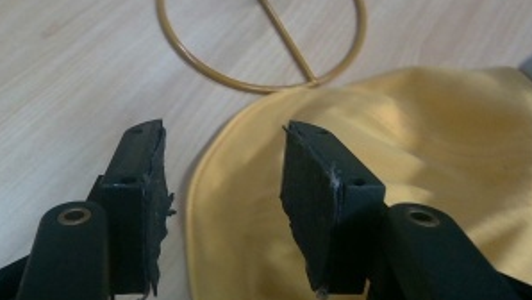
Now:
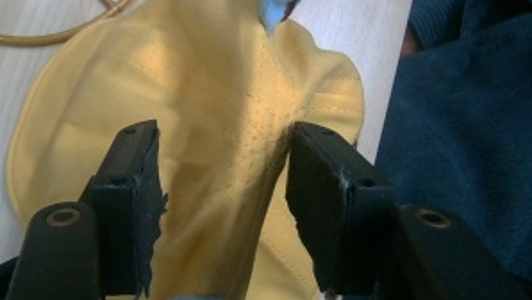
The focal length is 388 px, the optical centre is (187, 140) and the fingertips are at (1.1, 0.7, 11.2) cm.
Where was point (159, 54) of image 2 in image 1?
[394, 114]
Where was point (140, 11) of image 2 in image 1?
[365, 83]
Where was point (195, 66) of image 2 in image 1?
[428, 131]
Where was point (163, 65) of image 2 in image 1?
[399, 122]
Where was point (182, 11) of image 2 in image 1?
[429, 85]
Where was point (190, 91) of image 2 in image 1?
[426, 147]
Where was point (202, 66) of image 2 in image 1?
[435, 132]
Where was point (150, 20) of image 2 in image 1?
[378, 90]
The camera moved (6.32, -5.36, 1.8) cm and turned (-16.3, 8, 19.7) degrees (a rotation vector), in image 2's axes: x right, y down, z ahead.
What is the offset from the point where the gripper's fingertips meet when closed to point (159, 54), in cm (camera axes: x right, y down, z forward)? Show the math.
Match in image 1: (394, 114)
Lens distortion: small
Corrected for the turn = (394, 114) rotated by (16.3, -8, -19.7) degrees = (304, -58)
Disparity in x = 304 − 159 = 145 px
Pixels from centre = 304 − 187 = 117 px
Depth = (focal length × move right − pixels from centre × move ahead) / disparity = (388 × 6.32 − 117 × 1.8) / 145 = (2452.16 − 210.6) / 145 = 2241.56 / 145 = 15.5 cm
Right of the camera = (x − centre x) × depth / focal length = (159 − 187) × 15.5 / 388 = -1.1 cm
Down from the camera = (y − centre y) × depth / focal length = (54 − 140) × 15.5 / 388 = -3.4 cm
From the fingertips = (right, down, depth) − fingertips = (-1.1, -3.4, 15.5) − (1.1, 0.7, 11.2) = (-2.2, -4.1, 4.3) cm
Between the fingers? no
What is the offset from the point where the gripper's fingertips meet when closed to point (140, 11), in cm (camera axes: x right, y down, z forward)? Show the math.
Match in image 1: (365, 83)
Lens distortion: small
Corrected for the turn = (365, 83) rotated by (16.3, -8, -19.7) degrees = (269, -83)
Disparity in x = 269 − 140 = 129 px
Pixels from centre = 269 − 187 = 82 px
Depth = (focal length × move right − pixels from centre × move ahead) / disparity = (388 × 6.32 − 82 × 1.8) / 129 = (2452.16 − 147.6) / 129 = 2304.56 / 129 = 17.9 cm
Right of the camera = (x − centre x) × depth / focal length = (140 − 187) × 17.9 / 388 = -2.2 cm
Down from the camera = (y − centre y) × depth / focal length = (11 − 140) × 17.9 / 388 = -6.0 cm
From the fingertips = (right, down, depth) − fingertips = (-2.2, -6.0, 17.9) − (1.1, 0.7, 11.2) = (-3.3, -6.7, 6.7) cm
Between the fingers? no
